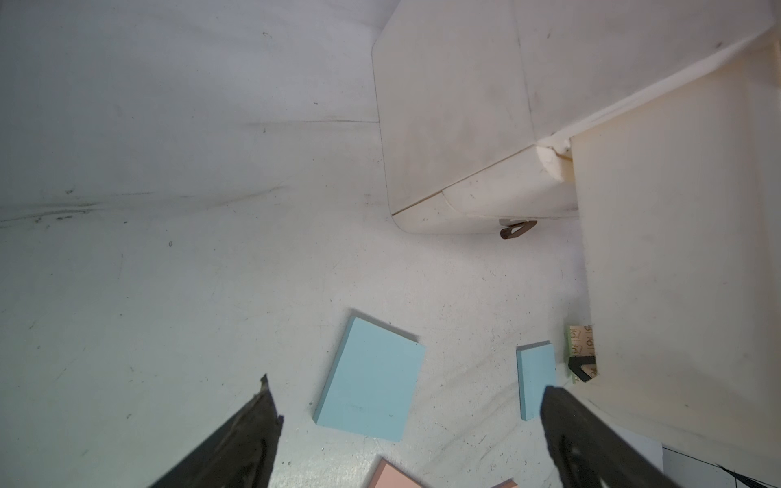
[request] left or right of the jaws: the blue sticky note at (364,404)
[reply] The answer is left.
[request] Teleop check — nudging the hand 0.2 meters forward, would it still be short of the blue sticky note at (364,404)?
[reply] no
